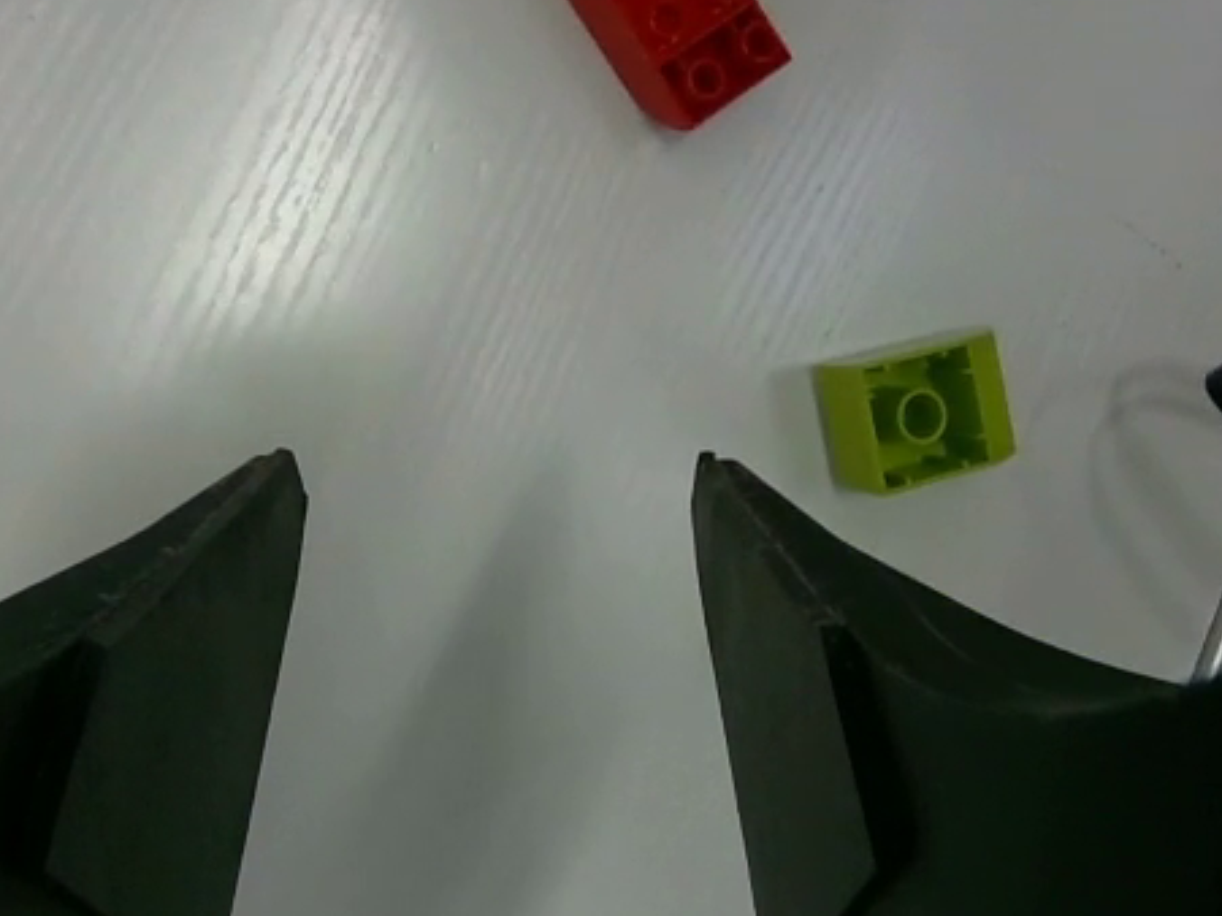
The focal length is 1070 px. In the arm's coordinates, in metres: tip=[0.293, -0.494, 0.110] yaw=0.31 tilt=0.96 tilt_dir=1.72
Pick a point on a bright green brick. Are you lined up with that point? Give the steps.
Bright green brick: at (914, 413)
Where the gripper would land if it went straight down: (414, 461)
Error right in the picture ≈ 0.120 m
Error up in the picture ≈ 0.010 m
Picture right, in the arm's axes = (cos(yaw), sin(yaw)) = (cos(0.31), sin(0.31)) = (0.952, 0.305)
Picture up, in the arm's axes = (-sin(yaw), cos(yaw)) = (-0.305, 0.952)
Move = error right × picture right + error up × picture up = 0.120 × (0.952, 0.305) + 0.010 × (-0.305, 0.952) = (0.111, 0.046) m
Goal = tip + move = (0.293, -0.494) + (0.111, 0.046) = (0.404, -0.448) m
Distance to move = √(0.111² + 0.046²) = 0.120 m
Lined up (within 0.02 m)? 0.120 ≥ 0.02, so no
